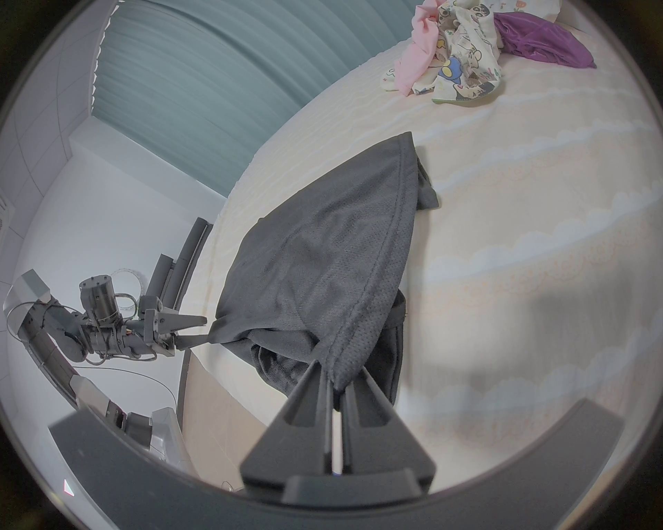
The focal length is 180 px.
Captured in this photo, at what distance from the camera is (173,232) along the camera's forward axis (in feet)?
5.84

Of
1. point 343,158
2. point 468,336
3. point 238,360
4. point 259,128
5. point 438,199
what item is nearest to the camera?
point 468,336

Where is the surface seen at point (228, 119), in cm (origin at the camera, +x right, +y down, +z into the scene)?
(-100.2, -141.7, 128.2)

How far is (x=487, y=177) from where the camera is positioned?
98 mm

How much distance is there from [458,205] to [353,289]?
0.10 meters

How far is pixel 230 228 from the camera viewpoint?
561 mm

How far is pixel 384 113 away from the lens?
0.22 meters

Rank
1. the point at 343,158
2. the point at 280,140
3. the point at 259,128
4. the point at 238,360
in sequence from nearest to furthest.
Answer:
the point at 238,360, the point at 343,158, the point at 280,140, the point at 259,128

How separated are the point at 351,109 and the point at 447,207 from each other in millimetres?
375

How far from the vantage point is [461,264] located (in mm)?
95

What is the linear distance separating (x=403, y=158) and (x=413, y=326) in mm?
135

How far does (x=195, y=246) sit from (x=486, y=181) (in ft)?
8.51

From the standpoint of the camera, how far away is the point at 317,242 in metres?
0.16

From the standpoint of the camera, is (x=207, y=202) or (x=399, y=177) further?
(x=207, y=202)

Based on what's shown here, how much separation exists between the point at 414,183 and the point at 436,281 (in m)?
0.08

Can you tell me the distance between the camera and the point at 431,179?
0.431 ft

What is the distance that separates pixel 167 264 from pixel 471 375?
2584 mm

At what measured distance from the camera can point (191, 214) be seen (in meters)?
1.94

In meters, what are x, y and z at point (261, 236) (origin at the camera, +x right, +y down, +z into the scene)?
(-0.109, -0.046, 0.268)

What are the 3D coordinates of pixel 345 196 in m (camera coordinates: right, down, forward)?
(0.013, -0.065, 0.161)

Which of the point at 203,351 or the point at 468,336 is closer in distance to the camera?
the point at 468,336

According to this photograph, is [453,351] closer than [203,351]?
Yes

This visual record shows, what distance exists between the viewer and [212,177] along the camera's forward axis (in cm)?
193.7
